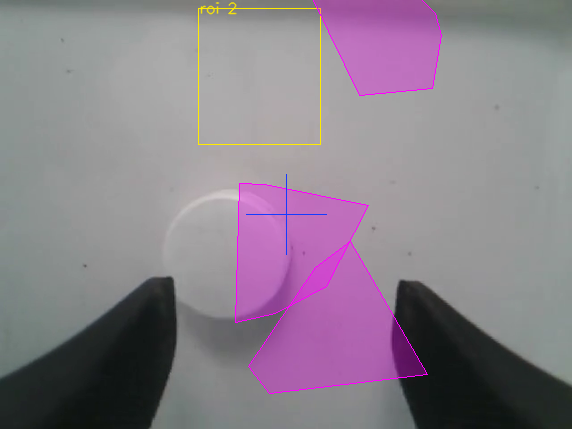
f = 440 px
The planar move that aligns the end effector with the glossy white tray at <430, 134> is 4.9 centimetres to the right and 3.8 centimetres up.
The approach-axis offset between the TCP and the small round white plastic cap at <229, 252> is 3.5 centimetres.
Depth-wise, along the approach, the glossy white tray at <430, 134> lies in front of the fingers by 5.0 centimetres.
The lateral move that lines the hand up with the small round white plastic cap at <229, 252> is 2.1 centimetres to the left.
